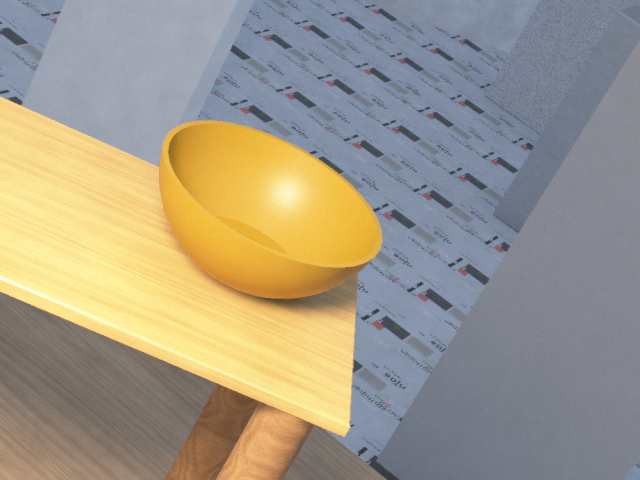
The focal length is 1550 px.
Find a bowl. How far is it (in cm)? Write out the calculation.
Location: (263, 210)
Edges: (159, 164), (364, 267)
Apparent size = √((364 − 159)² + (267 − 164)²) = 229 px
True size ≈ 11.1 cm
Depth = focal length × true size / apparent size = 1550 × 11.1 / 229 = 75.1 cm
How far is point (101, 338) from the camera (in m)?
1.140
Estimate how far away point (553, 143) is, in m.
3.205
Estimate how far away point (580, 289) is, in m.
2.138
